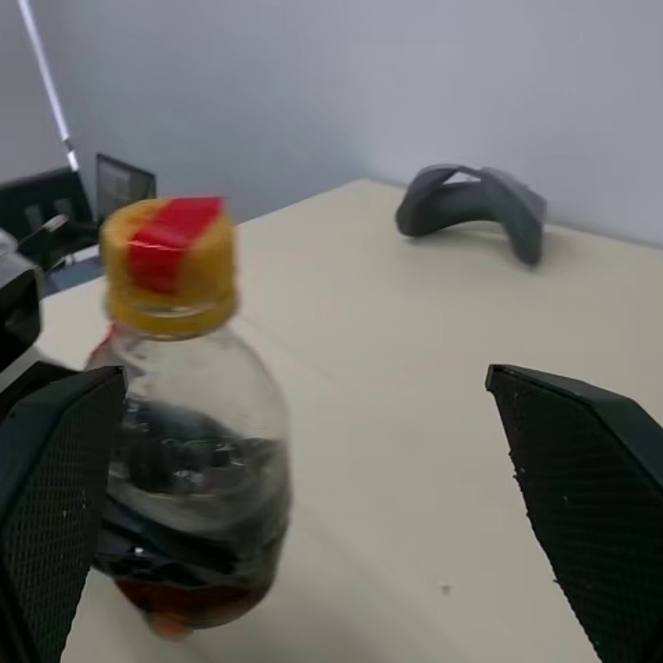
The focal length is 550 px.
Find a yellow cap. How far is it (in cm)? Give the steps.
Pixel: (166, 249)
Edges: (106, 271), (234, 266)
Size in the image = sqrt((234 - 106)^2 + (271 - 266)^2) = 128 px
Real size: about 2.9 cm
Distance from the camera = focal length * real size / size in the image = 550 * 2.9 / 128 = 12.5 cm
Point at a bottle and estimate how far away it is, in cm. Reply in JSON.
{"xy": [171, 307], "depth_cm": 12.1}
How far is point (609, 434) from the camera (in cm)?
7.0
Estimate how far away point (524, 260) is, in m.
0.55
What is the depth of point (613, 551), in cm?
6.9
